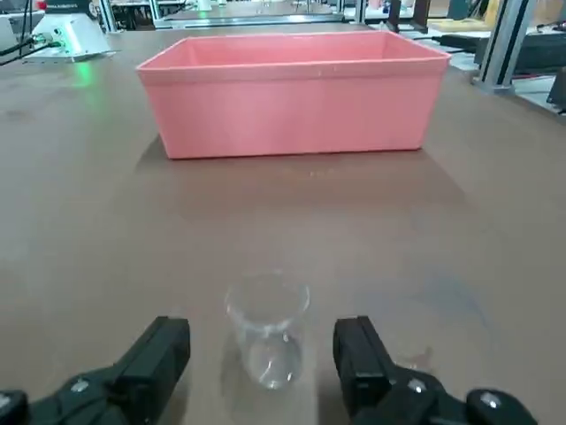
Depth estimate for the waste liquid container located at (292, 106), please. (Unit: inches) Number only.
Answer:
14.2
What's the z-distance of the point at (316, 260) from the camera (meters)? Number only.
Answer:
0.248
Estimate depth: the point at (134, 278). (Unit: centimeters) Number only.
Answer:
23.8
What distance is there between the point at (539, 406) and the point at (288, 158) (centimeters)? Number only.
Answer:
30.4
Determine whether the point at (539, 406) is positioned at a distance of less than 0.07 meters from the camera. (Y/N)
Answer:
N.
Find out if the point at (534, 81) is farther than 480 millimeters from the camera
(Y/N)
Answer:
Y.
